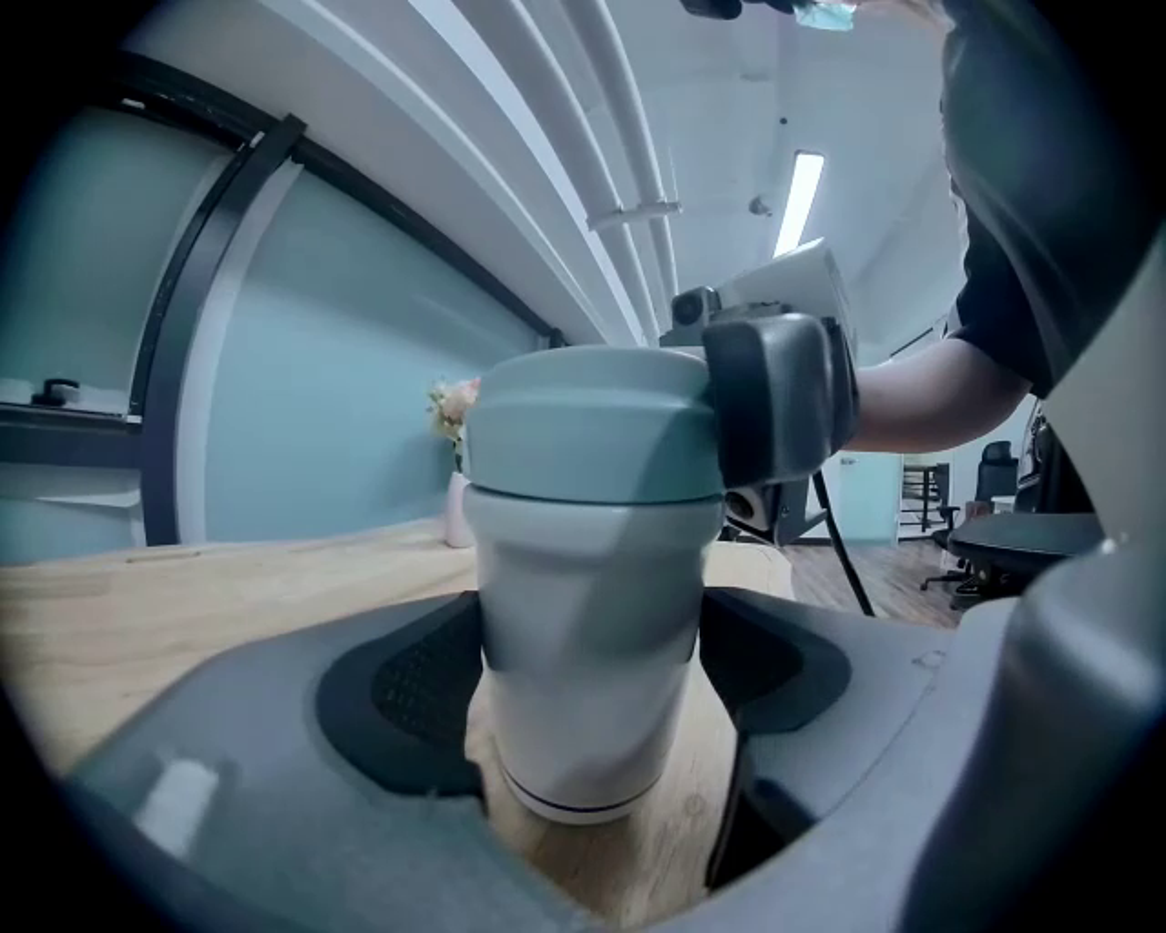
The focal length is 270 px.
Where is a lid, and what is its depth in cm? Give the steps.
Pixel: (572, 423)
Endpoints: (594, 347), (594, 502)
Size in the image = 502 − 347 = 155 px
Real size ≈ 3.3 cm
Distance from the camera = focal length × real size / size in the image = 270 × 3.3 / 155 = 5.7 cm
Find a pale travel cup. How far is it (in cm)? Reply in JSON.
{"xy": [593, 496], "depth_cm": 5.7}
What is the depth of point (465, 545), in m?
0.436
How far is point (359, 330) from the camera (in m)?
0.687
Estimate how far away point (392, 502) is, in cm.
84.8
